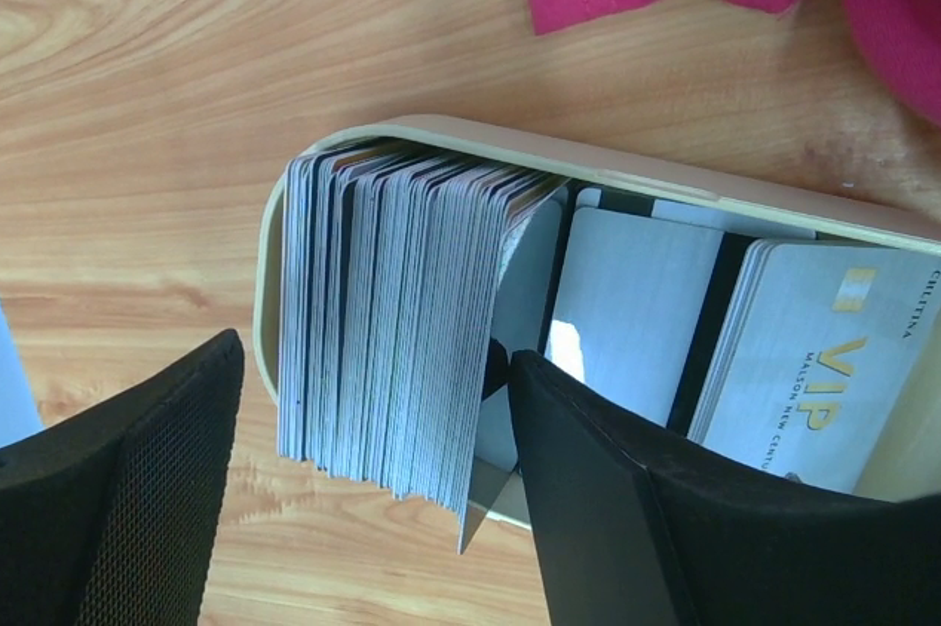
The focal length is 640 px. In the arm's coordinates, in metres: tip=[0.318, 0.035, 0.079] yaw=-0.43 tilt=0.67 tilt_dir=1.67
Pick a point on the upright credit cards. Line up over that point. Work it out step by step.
Upright credit cards: pixel (391, 315)
Spot straight below the gripper: (374, 356)
Error right in the image ≈ 0.008 m
Error up in the image ≈ 0.015 m
Image right, in the arm's axes = (cos(yaw), sin(yaw)) = (cos(-0.43), sin(-0.43)) = (0.909, -0.417)
Image up, in the arm's axes = (-sin(yaw), cos(yaw)) = (0.417, 0.909)
Move = error right × image right + error up × image up = 0.008 × (0.909, -0.417) + 0.015 × (0.417, 0.909) = (0.014, 0.010) m
Target = tip + move = (0.318, 0.035) + (0.014, 0.010) = (0.332, 0.045) m
Distance to move = √(0.014² + 0.010²) = 0.017 m
Already lined up (within 0.02 m)? 0.017 < 0.02, so yes
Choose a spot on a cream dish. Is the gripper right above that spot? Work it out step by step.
Cream dish: pixel (628, 174)
Spot straight below the gripper: (374, 356)
Error right in the image ≈ 0.050 m
Error up in the image ≈ 0.043 m
Image right, in the arm's axes = (cos(yaw), sin(yaw)) = (cos(-0.43), sin(-0.43)) = (0.909, -0.417)
Image up, in the arm's axes = (-sin(yaw), cos(yaw)) = (0.417, 0.909)
Move = error right × image right + error up × image up = 0.050 × (0.909, -0.417) + 0.043 × (0.417, 0.909) = (0.063, 0.018) m
Target = tip + move = (0.318, 0.035) + (0.063, 0.018) = (0.381, 0.053) m
Distance to move = √(0.063² + 0.018²) = 0.066 m
Lined up (within 0.02 m)? 0.066 ≥ 0.02, so no
